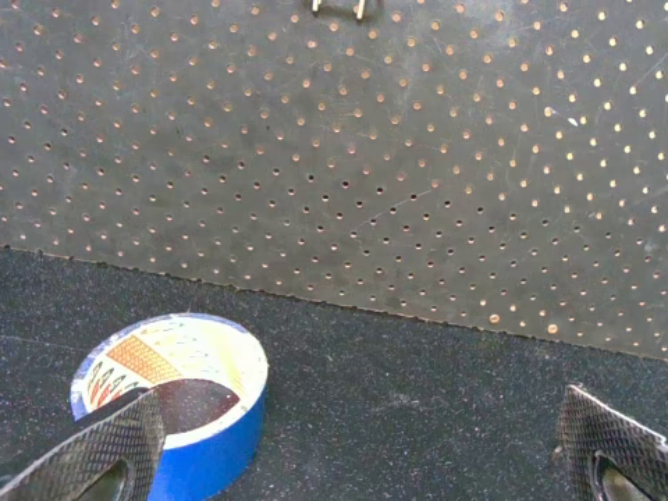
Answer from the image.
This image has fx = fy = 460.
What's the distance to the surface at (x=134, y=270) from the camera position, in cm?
38 cm.

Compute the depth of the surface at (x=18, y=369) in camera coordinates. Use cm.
28 cm.

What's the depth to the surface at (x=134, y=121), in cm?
34 cm.

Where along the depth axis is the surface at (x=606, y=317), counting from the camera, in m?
0.36 m.

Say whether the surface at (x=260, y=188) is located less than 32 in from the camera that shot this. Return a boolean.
True

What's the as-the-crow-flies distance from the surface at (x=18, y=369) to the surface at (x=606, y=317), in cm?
42 cm.

